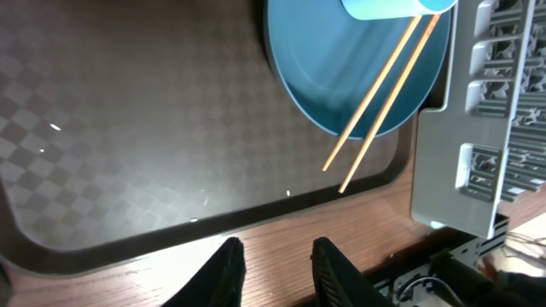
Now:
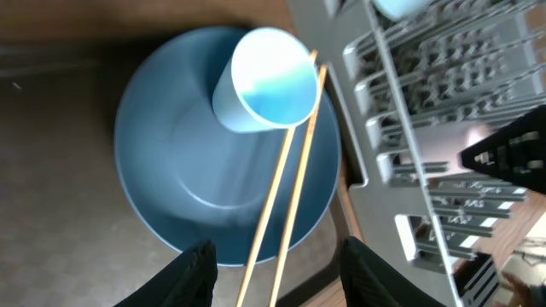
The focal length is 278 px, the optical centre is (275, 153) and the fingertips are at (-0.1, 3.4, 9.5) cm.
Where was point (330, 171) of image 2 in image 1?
[425, 84]
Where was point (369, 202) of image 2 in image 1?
[439, 126]
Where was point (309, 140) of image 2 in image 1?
[424, 40]
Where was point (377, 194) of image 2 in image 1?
[452, 120]
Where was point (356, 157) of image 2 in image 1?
[444, 81]
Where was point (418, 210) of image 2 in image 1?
[493, 142]
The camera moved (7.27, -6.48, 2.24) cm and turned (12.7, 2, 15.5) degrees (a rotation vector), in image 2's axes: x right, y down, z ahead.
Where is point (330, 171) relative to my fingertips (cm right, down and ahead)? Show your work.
Match in image 1: (425, 84)
Lens distortion: small
Without the rotation = (425, 84) rotated by (-12.7, -2, -15.5) degrees = (392, 113)
Shift in x = 392 - 330 = 62 px
Pixels from centre = 392 - 275 = 117 px
Depth = (focal length * move right - pixels from centre * move ahead) / shift = (278 * 7.27 - 117 * 2.24) / 62 = (2021.06 - 262.08) / 62 = 1758.98 / 62 = 28.4 cm
Right of the camera = (x - centre x) * depth / focal length = (330 - 275) * 28.4 / 278 = 5.6 cm
Down from the camera = (y - centre y) * depth / focal length = (171 - 153) * 28.4 / 278 = 1.8 cm
Offset = (right, down, depth) - fingertips = (5.6, 1.8, 28.4) - (-0.1, 3.4, 9.5) = (5.7, -1.6, 18.9) cm
Between the fingers? no
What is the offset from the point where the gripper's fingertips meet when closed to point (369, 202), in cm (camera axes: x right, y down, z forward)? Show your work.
Match in image 1: (439, 126)
Lens distortion: small
Without the rotation = (439, 126) rotated by (-12.7, -2, -15.5) degrees = (420, 147)
Shift in y = 147 - 202 = -55 px
Pixels from centre = 147 - 153 = -6 px
Depth = (focal length * move down - pixels from centre * move ahead) / shift = (278 * (-6.48) - (-6) * 2.24) / (-55) = (-1801.44 - (-13.44)) / (-55) = -1788 / (-55) = 32.5 cm
Right of the camera = (x - centre x) * depth / focal length = (369 - 275) * 32.5 / 278 = 11.0 cm
Down from the camera = (y - centre y) * depth / focal length = (202 - 153) * 32.5 / 278 = 5.7 cm
Offset = (right, down, depth) - fingertips = (11.0, 5.7, 32.5) - (-0.1, 3.4, 9.5) = (11.1, 2.3, 23.0) cm
Between the fingers? no
